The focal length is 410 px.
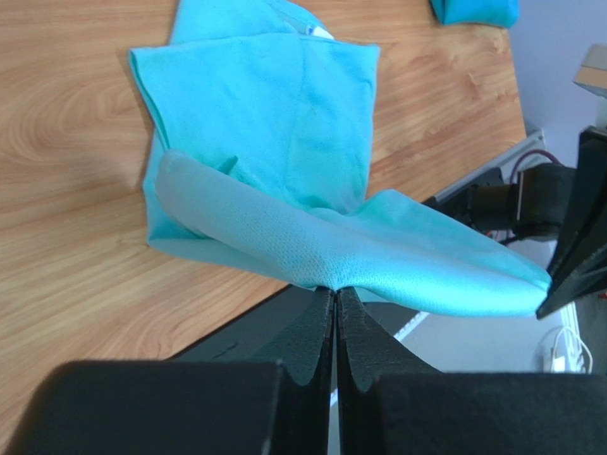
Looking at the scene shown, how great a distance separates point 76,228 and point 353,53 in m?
0.299

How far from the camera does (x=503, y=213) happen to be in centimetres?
49.3

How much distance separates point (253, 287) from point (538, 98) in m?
0.663

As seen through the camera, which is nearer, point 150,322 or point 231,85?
point 150,322

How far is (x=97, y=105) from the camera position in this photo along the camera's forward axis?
277 millimetres

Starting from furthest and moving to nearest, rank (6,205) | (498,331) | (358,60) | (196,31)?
(498,331) > (358,60) > (196,31) > (6,205)

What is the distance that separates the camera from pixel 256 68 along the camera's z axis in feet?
1.144

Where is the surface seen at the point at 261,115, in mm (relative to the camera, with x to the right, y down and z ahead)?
(-35, -94, 351)

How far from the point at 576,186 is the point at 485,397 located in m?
0.284

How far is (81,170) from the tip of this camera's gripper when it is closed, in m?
0.203

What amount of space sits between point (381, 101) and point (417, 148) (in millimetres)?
80

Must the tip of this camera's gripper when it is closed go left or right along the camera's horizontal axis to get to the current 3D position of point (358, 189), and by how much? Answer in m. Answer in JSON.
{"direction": "right", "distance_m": 0.043}

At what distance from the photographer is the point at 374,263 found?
136 mm

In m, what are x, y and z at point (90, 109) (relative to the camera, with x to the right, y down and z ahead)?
(-0.136, -0.076, 0.274)

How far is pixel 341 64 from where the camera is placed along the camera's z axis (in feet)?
1.333

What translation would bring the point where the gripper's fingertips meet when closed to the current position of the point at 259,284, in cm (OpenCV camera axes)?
(-4.8, 2.8, 20.3)

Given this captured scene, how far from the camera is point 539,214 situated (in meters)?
0.440

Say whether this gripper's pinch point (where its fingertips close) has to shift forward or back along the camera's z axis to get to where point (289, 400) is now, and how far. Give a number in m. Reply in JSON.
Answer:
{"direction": "back", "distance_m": 0.108}

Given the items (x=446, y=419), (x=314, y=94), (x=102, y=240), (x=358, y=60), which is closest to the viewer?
(x=446, y=419)

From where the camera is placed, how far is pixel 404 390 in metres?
0.031

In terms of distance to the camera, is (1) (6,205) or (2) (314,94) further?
(2) (314,94)

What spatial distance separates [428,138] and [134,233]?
367 mm

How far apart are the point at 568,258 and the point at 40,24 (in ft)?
1.190

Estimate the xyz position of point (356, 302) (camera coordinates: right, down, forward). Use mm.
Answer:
(15, 21, 113)

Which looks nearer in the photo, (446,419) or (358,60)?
(446,419)

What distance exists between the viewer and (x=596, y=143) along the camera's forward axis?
24.4 cm

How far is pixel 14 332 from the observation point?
24.9 cm
